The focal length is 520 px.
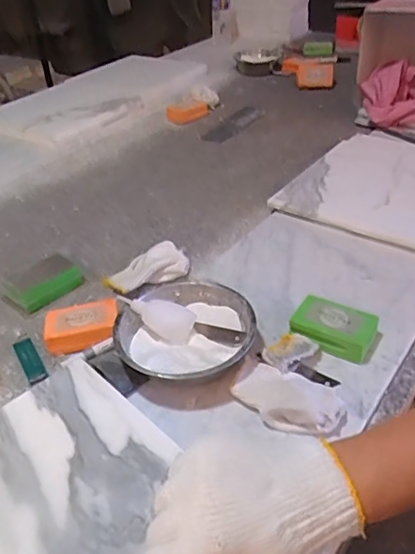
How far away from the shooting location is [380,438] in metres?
0.339

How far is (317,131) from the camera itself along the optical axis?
1243 mm

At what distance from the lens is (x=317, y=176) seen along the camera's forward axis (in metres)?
0.960

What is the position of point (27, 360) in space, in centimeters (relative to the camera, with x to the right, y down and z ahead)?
(-22.2, 10.2, 64.9)

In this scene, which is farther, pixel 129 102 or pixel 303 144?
pixel 129 102

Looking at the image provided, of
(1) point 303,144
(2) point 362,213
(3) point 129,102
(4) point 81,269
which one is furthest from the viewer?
(3) point 129,102

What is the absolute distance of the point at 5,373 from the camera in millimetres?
646

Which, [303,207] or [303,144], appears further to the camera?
[303,144]

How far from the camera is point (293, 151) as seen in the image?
1.128 meters

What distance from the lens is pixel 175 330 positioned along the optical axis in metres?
0.640

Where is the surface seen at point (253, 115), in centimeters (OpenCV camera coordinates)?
(11.3, -40.1, 128.9)

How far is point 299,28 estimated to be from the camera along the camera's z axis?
187.8 cm

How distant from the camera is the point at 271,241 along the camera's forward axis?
2.743 ft

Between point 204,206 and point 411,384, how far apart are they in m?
0.486

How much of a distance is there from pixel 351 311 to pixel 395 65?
717mm

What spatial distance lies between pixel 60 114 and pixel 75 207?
0.418m

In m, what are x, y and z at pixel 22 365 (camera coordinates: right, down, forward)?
(-0.226, 0.108, 0.643)

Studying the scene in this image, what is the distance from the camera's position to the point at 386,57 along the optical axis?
44.81 inches

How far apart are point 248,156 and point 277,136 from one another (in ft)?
0.488

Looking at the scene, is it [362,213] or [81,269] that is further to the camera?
[362,213]

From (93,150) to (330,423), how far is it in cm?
86.2

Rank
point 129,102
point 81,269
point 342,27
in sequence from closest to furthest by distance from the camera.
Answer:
point 81,269, point 129,102, point 342,27

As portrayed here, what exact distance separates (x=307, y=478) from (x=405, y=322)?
1.336 feet
